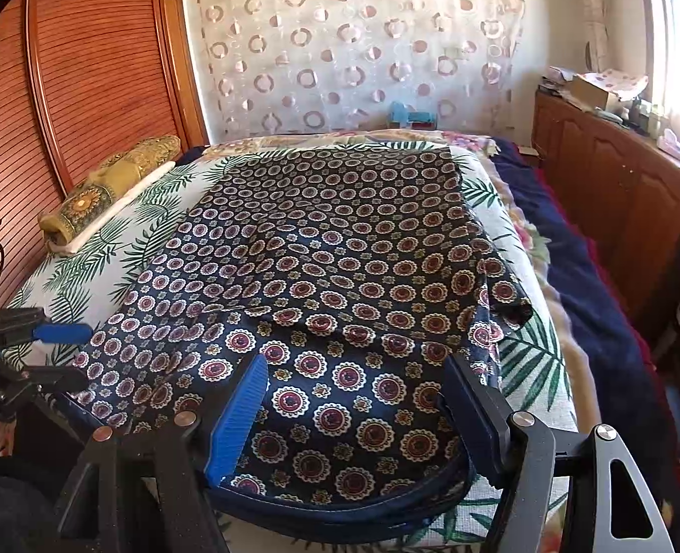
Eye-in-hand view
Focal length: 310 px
Question: please estimate depth for the point at column 216, row 151
Answer in feet.
Answer: From where the picture was taken, the point at column 216, row 151 is about 4.4ft away.

Question: Looking at this photo, what's the depth of the point at column 354, row 108, in feet?
Answer: Relative to the camera, the point at column 354, row 108 sits at a depth of 6.2ft.

Question: Which has the lower depth value, the point at column 605, row 183 or the point at column 234, row 43?
Answer: Between the point at column 605, row 183 and the point at column 234, row 43, the one closer to the camera is the point at column 605, row 183.

Question: What distance separates the point at column 372, row 113 from the point at column 216, row 151, in feet?
Answer: The distance of the point at column 372, row 113 from the point at column 216, row 151 is about 3.6ft.

Question: What's the distance from my viewpoint to the point at column 372, row 113, in feet?
Answer: The point at column 372, row 113 is at a depth of 6.2ft.

Question: how far away is the point at column 234, row 43 from the point at column 524, row 330
Answer in feet.
Answer: The point at column 524, row 330 and the point at column 234, row 43 are 7.8ft apart.

